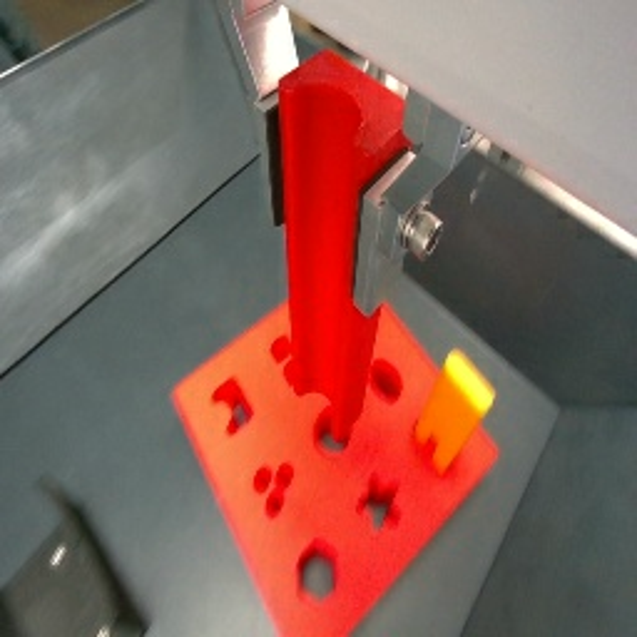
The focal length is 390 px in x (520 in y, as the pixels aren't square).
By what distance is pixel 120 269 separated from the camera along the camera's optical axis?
51.2 centimetres

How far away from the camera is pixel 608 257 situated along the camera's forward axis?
1.160 ft

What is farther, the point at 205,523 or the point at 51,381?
the point at 51,381

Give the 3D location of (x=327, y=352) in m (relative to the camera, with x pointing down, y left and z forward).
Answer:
(0.013, -0.008, 0.200)

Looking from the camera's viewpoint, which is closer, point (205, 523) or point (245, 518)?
point (245, 518)

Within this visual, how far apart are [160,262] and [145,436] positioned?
18.7 cm

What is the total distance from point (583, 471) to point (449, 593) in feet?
0.516

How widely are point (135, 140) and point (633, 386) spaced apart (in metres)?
0.616

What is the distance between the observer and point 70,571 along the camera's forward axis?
36.1 centimetres

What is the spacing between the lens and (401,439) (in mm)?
372

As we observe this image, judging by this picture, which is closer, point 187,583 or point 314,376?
point 314,376

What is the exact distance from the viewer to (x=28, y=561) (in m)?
0.364

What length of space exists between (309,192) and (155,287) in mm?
412

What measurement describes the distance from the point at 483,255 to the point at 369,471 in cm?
22.7

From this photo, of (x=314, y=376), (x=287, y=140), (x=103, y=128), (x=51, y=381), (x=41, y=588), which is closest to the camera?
(x=287, y=140)

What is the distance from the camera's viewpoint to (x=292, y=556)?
328 millimetres

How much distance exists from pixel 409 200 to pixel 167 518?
0.369 metres

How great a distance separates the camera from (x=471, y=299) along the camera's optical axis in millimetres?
467

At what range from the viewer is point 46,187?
471mm

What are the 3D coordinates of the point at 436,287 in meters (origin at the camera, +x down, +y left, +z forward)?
(-0.030, -0.160, 0.494)

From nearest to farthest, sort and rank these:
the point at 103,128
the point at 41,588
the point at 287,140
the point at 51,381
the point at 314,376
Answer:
1. the point at 287,140
2. the point at 314,376
3. the point at 41,588
4. the point at 51,381
5. the point at 103,128

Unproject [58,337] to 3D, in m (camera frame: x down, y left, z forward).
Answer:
(0.017, 0.313, 0.477)

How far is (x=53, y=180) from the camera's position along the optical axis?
1.556 ft
